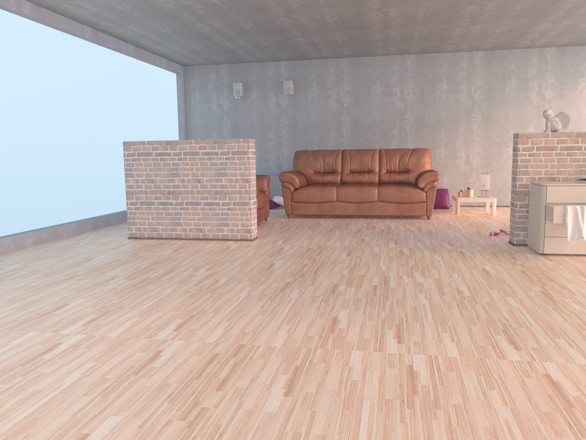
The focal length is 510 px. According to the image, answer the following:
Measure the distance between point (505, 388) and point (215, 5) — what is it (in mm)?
4811

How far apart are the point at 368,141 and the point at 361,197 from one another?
1938mm

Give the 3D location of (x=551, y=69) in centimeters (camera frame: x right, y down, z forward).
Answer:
(400, -233, 785)

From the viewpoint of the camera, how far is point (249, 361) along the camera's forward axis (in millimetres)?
2195

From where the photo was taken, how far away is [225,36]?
22.2ft

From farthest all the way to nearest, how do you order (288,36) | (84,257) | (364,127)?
1. (364,127)
2. (288,36)
3. (84,257)

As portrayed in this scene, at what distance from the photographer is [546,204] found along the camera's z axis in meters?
4.41

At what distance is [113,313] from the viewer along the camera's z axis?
2.91 metres

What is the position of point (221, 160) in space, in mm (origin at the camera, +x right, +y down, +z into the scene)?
(-737, -619, 5252)

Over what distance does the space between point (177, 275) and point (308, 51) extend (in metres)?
5.16

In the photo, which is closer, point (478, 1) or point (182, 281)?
point (182, 281)

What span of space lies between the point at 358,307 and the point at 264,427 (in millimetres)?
1386

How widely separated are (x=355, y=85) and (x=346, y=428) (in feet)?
24.4

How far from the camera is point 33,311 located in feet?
9.70

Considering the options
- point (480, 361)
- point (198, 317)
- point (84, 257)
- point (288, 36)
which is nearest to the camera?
point (480, 361)

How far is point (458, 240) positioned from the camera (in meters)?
5.17

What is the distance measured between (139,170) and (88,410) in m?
3.95

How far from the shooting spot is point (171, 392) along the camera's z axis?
6.31 ft

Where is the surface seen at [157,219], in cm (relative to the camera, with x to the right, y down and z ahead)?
(-146, 0, 548)

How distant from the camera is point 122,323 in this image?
107 inches

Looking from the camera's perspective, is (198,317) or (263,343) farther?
(198,317)

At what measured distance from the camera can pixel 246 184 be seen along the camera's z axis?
5.24 m

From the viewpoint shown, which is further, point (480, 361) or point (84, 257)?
point (84, 257)
